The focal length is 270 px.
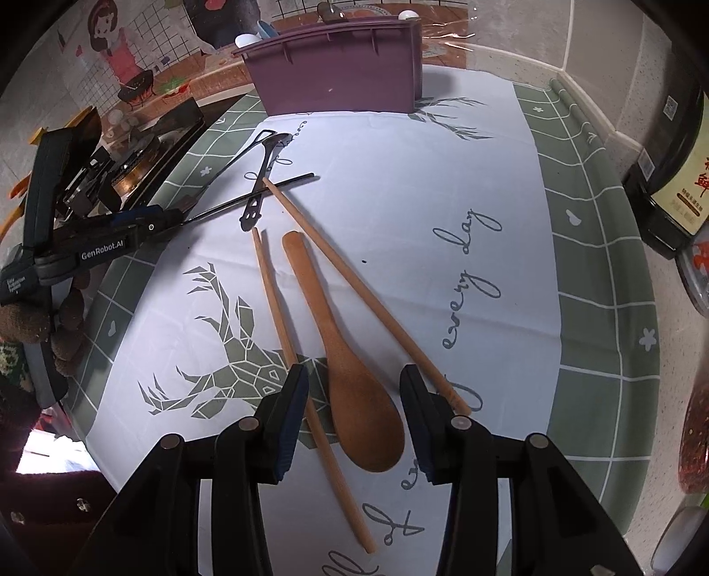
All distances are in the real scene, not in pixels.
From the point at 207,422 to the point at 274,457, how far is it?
0.317 feet

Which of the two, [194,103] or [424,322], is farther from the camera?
[194,103]

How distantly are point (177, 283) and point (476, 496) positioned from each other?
0.219m

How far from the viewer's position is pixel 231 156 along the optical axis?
0.795 ft

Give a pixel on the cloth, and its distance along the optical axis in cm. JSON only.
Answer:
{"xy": [399, 222], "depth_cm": 16.8}

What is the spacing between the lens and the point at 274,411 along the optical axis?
3.19 inches

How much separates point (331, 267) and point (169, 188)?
0.228 meters

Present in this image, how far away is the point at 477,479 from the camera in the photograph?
5.0 cm

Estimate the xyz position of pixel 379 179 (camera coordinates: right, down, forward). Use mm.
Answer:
(19, -90, 187)

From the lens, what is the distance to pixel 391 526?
3.82 inches

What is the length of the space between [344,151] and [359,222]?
8.6 centimetres

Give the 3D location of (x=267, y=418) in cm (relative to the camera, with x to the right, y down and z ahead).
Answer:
(-2.7, 3.7, 7.8)

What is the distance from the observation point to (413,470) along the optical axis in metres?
0.109

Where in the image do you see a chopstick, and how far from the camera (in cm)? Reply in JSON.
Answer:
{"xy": [289, 345], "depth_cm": 14.2}

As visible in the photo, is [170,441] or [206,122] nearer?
[170,441]

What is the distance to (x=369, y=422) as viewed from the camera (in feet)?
0.379

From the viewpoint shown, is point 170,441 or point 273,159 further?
point 273,159

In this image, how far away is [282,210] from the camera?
0.621 ft

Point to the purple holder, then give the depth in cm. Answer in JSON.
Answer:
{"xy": [337, 75], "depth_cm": 20.2}

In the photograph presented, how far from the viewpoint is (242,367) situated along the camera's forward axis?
0.471ft
